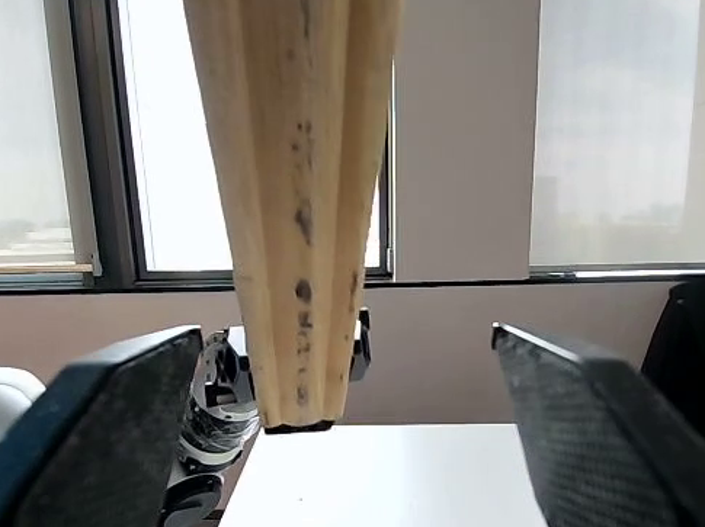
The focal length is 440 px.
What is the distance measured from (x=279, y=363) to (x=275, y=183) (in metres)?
0.059

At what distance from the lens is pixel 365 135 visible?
98mm

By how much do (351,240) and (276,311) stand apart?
31mm

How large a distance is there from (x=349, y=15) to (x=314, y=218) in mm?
39

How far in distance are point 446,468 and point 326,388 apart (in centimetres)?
63.4

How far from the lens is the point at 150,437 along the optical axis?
0.251 feet

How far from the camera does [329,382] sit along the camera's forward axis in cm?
14.0

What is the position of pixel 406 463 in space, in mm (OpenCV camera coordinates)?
(89, 333, 700)

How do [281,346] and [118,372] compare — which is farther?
[281,346]

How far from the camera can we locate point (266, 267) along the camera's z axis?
0.355 ft

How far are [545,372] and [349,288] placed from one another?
0.060m

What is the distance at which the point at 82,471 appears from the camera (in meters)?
0.059

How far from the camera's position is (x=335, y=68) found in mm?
89

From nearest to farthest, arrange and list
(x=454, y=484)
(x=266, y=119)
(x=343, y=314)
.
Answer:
(x=266, y=119) → (x=343, y=314) → (x=454, y=484)

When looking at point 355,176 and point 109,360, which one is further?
point 355,176

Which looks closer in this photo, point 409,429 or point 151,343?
point 151,343

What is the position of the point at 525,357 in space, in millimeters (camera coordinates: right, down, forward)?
(34, 19, 85)

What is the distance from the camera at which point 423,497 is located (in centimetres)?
60.7

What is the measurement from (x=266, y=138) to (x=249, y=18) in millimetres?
21

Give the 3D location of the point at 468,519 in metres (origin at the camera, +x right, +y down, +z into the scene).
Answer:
(0.156, 0.342, 0.555)

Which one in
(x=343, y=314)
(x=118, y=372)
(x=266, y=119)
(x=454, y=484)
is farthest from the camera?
(x=454, y=484)

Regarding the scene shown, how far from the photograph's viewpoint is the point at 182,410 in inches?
3.50

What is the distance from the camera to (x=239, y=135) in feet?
0.309
